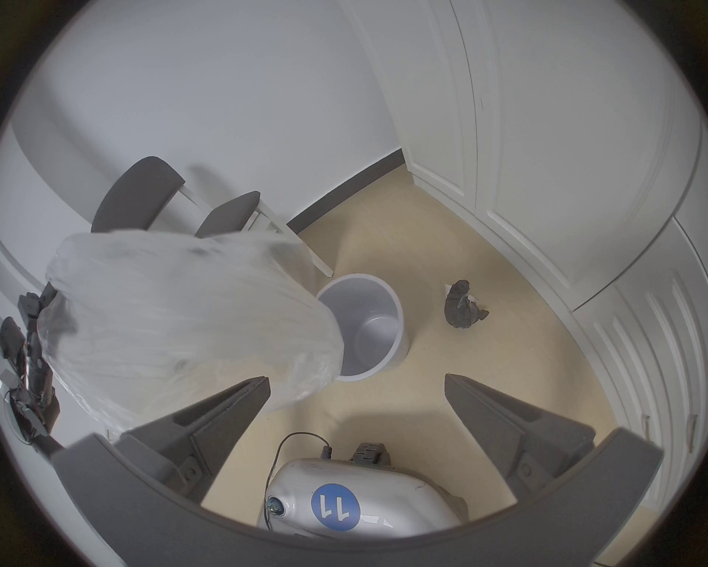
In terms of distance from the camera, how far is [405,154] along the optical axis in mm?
677

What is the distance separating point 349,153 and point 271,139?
361 mm

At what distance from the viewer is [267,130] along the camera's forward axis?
23.35 inches

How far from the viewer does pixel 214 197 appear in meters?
0.698

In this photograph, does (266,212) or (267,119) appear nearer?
(266,212)

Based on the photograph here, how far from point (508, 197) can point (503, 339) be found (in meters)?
0.368

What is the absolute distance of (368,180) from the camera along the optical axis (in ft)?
3.098

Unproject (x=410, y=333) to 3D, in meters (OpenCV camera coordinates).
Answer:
(0.171, 0.150, 0.552)

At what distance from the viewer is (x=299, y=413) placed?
1.878ft

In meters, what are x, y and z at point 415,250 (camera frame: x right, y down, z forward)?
(0.225, -0.122, 0.670)

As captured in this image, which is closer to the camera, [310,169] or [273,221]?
[273,221]

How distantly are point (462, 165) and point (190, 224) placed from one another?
1.130 meters

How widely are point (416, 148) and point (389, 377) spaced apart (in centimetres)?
77.7

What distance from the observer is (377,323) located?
59.9 centimetres

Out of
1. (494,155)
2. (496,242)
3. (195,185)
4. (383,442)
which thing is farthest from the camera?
(195,185)

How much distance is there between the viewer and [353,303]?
0.522m

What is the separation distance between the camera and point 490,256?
1.764 feet

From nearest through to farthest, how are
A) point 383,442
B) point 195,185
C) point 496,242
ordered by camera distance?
1. point 383,442
2. point 496,242
3. point 195,185

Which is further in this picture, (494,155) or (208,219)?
(208,219)

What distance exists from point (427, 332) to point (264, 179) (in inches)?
35.47

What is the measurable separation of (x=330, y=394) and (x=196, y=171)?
1.016 metres

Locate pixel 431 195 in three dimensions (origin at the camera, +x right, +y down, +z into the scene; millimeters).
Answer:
(336, -383, 742)

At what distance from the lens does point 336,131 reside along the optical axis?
700 millimetres
